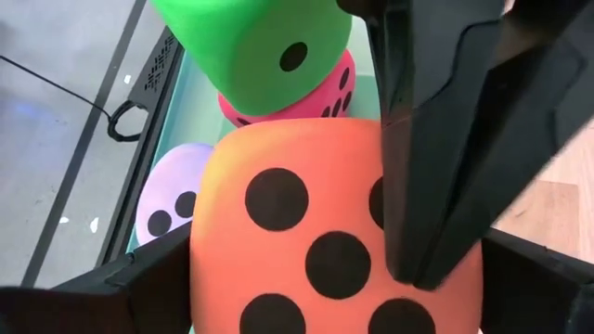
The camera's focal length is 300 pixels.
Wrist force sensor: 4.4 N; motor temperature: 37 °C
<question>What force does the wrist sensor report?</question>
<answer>4.4 N</answer>
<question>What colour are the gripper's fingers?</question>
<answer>Black</answer>
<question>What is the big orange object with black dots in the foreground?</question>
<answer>A die</answer>
<question>Do you know how far the fingertips are from the orange die at 324,231, in cm?</question>
<answer>3 cm from the fingertips.</answer>
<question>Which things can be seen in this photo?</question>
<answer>Orange, green, pink and purple dice, a pale teal container, black gripper parts and a thin dark cable.</answer>
